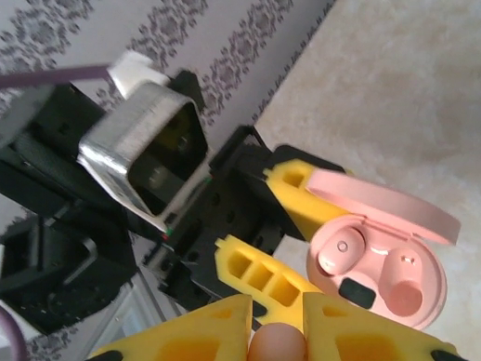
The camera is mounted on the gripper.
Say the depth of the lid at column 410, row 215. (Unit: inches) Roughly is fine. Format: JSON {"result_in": 5}
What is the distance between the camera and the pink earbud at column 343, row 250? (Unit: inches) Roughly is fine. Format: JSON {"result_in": 6}
